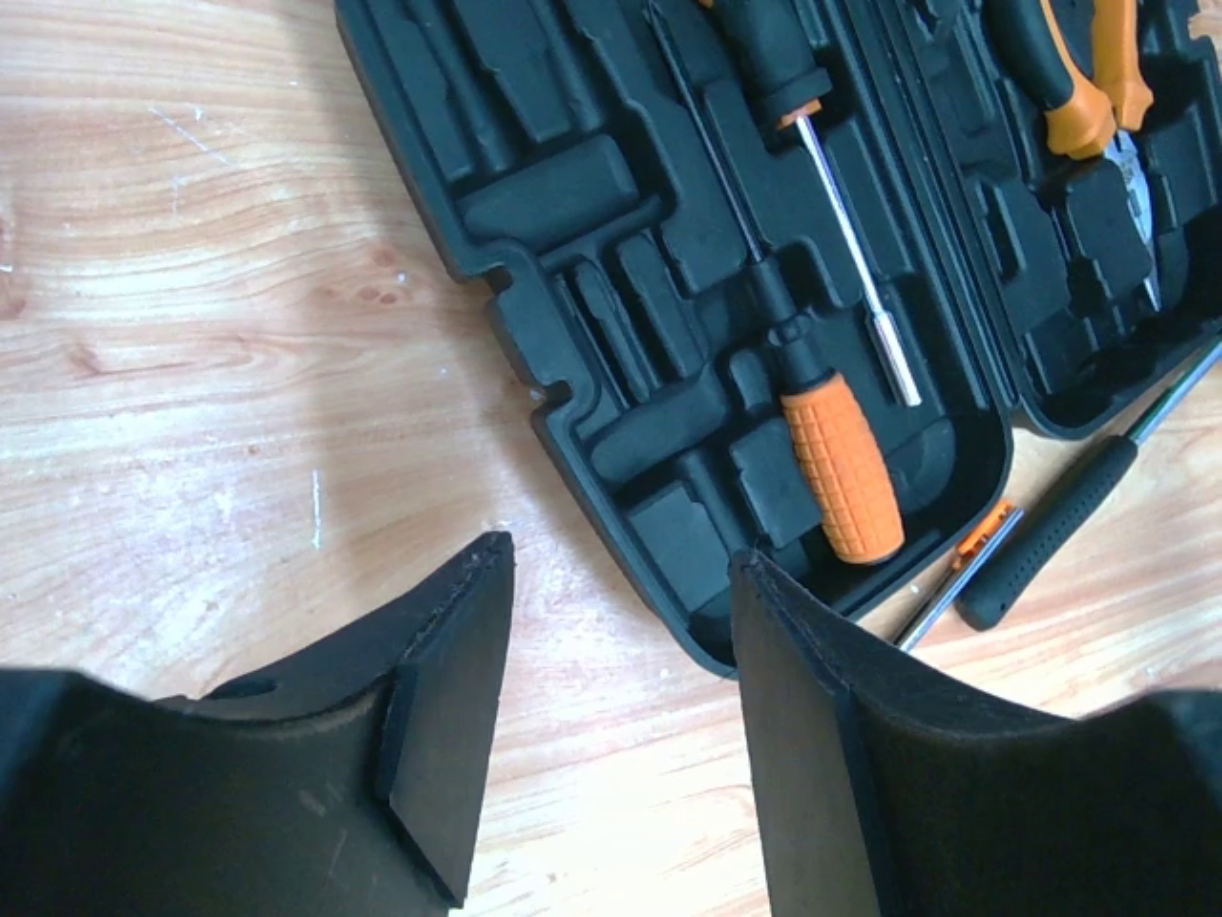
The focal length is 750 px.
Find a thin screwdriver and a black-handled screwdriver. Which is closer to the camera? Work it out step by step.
Thin screwdriver: pixel (787, 81), depth ≈ 22.0 cm
Black-handled screwdriver: pixel (1093, 478), depth ≈ 30.4 cm
Depths: 22.0 < 30.4
Answer: thin screwdriver
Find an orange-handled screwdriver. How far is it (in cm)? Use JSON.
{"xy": [842, 463], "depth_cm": 23.2}
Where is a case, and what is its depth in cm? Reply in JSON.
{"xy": [541, 134], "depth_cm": 19.6}
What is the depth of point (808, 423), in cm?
23.0
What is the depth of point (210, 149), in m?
0.19
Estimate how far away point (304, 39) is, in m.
0.20
